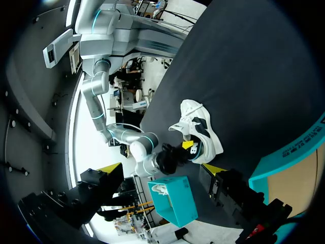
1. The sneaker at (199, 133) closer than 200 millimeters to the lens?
no
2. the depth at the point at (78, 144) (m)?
approx. 2.688 meters
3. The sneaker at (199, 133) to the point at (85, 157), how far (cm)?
approx. 351.3 centimeters
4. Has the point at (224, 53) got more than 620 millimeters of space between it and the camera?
no
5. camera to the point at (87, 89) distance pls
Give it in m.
approx. 0.498 meters
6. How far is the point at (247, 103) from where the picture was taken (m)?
approx. 0.254 meters
